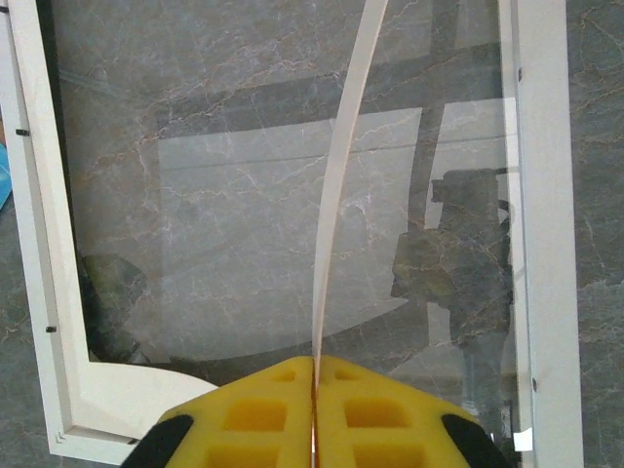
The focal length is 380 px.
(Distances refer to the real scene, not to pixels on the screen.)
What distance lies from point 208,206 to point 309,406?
0.199 meters

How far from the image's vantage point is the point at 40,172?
26.7cm

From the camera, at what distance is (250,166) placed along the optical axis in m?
0.236

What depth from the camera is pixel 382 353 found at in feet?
0.724

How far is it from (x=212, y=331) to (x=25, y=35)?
23.9 cm

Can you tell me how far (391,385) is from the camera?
7.4 centimetres

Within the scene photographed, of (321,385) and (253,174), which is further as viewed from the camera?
(253,174)

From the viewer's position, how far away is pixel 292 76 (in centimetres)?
22.2

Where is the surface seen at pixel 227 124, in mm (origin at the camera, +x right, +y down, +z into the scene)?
(-55, -67, 238)

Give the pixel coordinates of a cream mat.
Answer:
(331, 191)

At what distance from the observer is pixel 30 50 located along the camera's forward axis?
0.851 feet

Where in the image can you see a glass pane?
[244,224]

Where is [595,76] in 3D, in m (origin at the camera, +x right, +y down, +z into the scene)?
(0.131, -0.072, 0.177)

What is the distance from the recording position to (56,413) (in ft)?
0.913

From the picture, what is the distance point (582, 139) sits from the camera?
181 millimetres

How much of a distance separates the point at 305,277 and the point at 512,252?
0.373 ft

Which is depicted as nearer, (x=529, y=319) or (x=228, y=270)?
(x=529, y=319)

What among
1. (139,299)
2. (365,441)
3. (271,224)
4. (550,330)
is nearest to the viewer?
(365,441)
